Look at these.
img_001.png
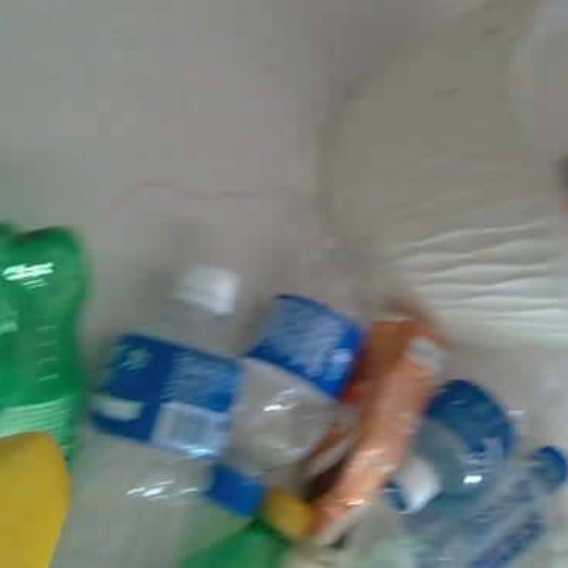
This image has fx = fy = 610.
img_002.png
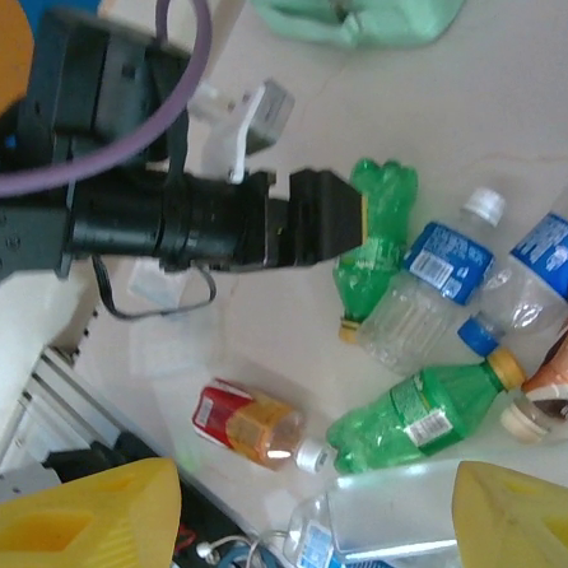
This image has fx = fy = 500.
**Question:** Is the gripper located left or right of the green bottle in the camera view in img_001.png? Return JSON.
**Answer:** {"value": "right"}

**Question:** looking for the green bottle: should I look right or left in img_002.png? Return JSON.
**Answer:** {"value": "right"}

